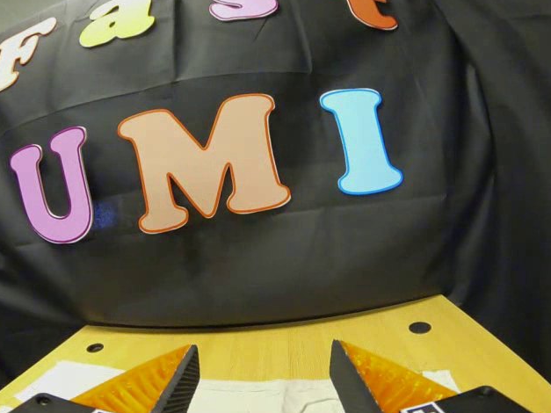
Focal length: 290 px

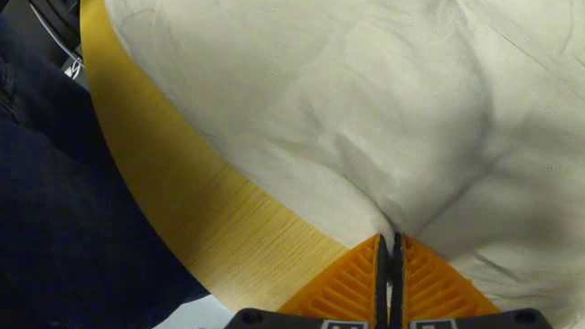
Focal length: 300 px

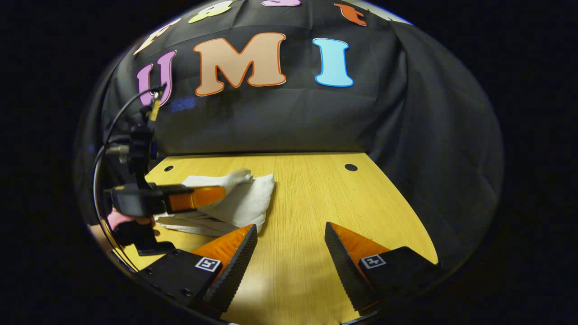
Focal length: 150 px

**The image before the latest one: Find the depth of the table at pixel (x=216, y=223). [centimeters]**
about 19.2cm

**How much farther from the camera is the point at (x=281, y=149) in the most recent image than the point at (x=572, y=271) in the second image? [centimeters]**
50.7cm

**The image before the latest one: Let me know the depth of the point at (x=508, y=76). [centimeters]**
about 14.0cm

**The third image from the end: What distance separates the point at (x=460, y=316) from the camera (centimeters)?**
about 53.7cm

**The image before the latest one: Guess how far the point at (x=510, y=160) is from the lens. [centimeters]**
about 13.7cm

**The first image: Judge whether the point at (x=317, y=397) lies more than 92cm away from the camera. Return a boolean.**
false

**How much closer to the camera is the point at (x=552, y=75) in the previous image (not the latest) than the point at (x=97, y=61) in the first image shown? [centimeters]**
42.6cm

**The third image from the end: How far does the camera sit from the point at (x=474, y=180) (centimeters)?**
about 67.0cm

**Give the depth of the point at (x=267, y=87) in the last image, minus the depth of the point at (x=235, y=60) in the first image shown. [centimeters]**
-14.9cm

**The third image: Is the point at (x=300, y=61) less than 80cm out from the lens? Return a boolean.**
true

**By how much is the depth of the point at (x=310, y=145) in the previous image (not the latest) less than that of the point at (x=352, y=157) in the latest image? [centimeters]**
45.9cm

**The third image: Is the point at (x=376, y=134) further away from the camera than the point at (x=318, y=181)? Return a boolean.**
true

